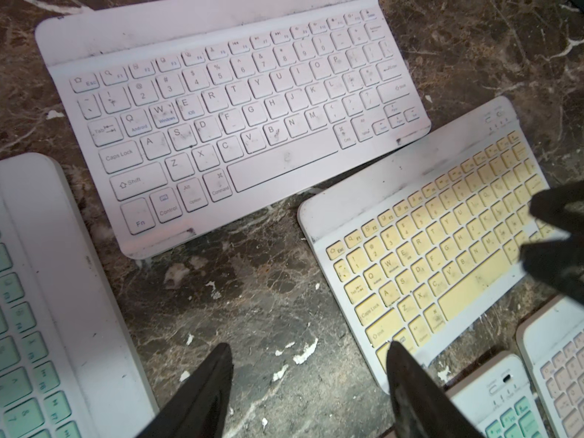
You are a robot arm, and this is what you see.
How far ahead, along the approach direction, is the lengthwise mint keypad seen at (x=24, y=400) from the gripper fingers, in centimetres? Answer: 1.4cm
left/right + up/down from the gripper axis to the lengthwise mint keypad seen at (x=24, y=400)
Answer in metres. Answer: 0.151m to the left and 0.054m down
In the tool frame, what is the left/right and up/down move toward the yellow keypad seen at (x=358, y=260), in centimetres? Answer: 4.0cm to the right and 2.9cm down
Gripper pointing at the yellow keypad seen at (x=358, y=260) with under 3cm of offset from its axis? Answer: no
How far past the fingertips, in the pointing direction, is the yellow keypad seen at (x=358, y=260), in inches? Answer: 3.7in
